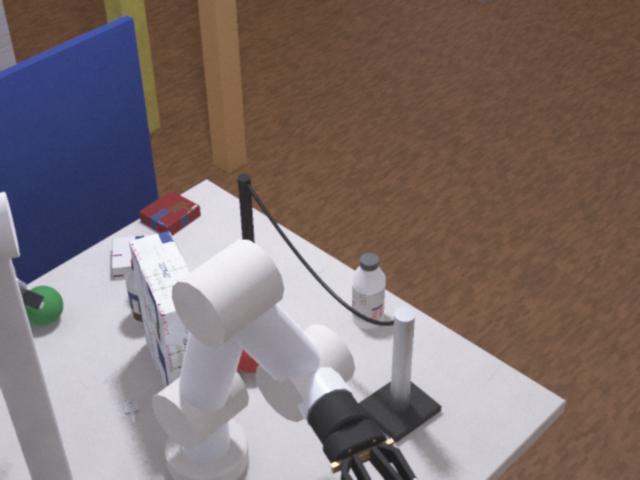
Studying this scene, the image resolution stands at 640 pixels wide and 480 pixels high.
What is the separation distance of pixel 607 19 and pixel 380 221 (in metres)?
1.443

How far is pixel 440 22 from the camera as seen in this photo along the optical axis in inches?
147.11

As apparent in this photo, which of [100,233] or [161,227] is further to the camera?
[100,233]

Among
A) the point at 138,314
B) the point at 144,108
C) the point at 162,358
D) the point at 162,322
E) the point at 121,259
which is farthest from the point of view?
the point at 144,108

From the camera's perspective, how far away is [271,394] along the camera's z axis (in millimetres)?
1370

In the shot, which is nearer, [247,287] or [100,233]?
[247,287]

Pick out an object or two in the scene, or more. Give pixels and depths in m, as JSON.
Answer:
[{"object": "box", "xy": [170, 213], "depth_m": 1.907}]

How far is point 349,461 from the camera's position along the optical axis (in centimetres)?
125.5

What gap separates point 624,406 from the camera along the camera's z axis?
235.5 centimetres

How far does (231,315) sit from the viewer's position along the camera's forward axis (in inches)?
46.14

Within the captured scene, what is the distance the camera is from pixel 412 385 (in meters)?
1.595

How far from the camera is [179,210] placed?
6.278 ft

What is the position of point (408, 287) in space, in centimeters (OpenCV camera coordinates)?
(22.9, 12.3, 266.5)

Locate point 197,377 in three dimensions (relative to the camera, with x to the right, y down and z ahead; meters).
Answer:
(-0.156, 0.176, 1.317)

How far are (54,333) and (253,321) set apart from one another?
61.1cm

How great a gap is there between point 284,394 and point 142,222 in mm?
687

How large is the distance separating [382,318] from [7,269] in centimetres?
84.7

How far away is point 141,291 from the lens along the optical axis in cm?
156.7
